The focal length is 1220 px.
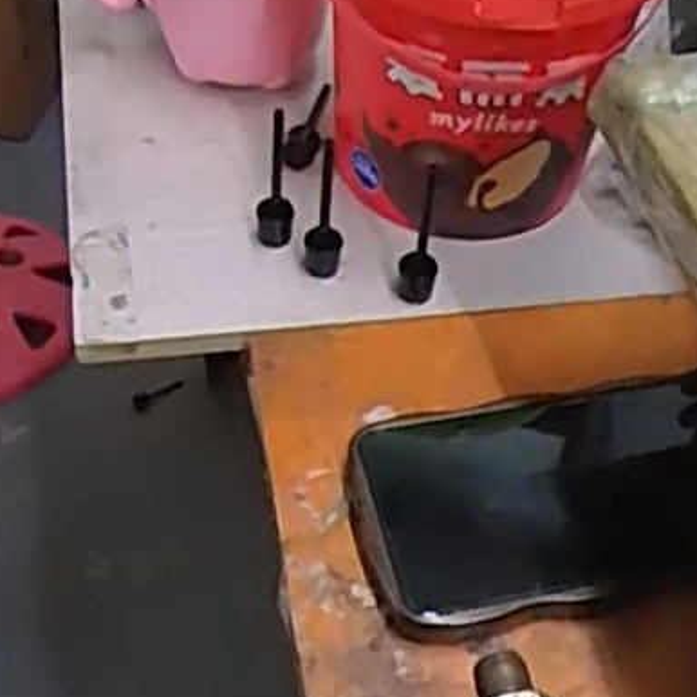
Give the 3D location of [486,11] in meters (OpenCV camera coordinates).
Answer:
(0.046, -0.113, 0.405)

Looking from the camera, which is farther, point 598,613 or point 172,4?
point 172,4

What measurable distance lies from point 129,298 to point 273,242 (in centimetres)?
6.3

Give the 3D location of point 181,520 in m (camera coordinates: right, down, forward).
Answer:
(-0.173, 0.178, 1.263)

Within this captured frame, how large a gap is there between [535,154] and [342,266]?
8.7cm

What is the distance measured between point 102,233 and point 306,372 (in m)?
0.108

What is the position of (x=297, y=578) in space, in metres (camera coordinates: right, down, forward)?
(-0.016, 0.073, 0.388)

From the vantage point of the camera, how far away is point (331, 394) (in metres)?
0.437

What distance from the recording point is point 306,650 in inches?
14.73

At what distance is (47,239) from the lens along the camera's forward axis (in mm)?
1414

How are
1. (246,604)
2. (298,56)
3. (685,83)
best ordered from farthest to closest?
(246,604) > (298,56) > (685,83)

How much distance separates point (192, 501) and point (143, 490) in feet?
0.179

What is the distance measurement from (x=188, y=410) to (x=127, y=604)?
21.6 centimetres

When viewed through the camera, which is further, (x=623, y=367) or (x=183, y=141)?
(x=183, y=141)

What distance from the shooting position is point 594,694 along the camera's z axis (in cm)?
36.6

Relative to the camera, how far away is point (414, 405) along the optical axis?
1.409 ft

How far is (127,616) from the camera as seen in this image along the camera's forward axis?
1.234 meters

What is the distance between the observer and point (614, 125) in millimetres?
352

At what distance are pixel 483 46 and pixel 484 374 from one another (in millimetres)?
116

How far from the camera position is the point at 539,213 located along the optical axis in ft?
1.644

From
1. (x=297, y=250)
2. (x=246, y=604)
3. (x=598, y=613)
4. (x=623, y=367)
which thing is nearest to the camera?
(x=598, y=613)

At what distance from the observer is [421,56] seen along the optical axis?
0.434 meters

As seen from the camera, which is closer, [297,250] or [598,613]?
[598,613]
